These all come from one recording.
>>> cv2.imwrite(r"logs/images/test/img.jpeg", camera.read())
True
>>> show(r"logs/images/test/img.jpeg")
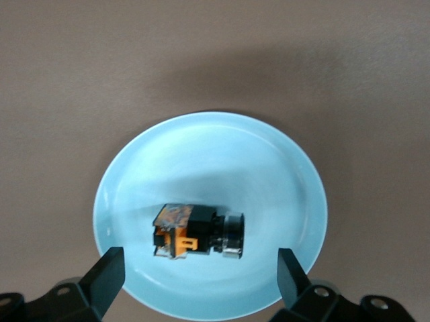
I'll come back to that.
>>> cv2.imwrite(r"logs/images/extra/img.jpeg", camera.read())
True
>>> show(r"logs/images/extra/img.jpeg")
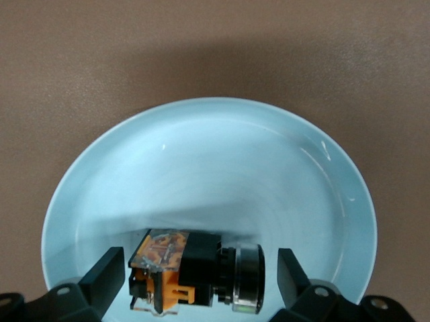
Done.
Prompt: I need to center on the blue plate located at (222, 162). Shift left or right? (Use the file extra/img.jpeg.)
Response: right

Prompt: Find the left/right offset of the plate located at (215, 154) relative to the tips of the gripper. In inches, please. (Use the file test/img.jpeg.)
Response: right by 0.3

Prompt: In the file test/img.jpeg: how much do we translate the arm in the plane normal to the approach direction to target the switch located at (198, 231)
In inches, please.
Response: left by 0.1; up by 0.5

